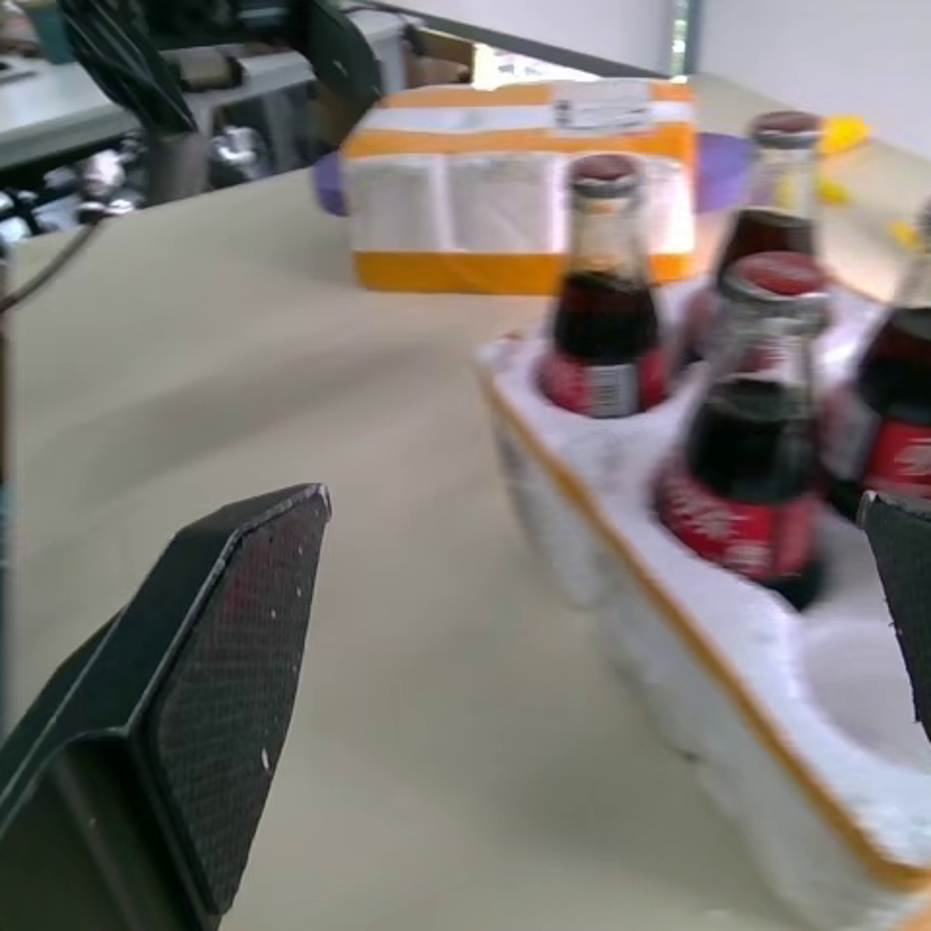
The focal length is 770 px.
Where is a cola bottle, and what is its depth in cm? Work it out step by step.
Location: (738, 495)
Opposite edges: (738, 570), (742, 258)
Size in pixels = √((742 - 738)² + (570 - 258)²) = 312 px
True size ≈ 9.9 cm
Distance from the camera = focal length × true size / size in pixels = 770 × 9.9 / 312 = 24.4 cm
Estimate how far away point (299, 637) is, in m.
0.090
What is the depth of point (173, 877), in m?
0.062
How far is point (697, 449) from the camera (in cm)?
23.9
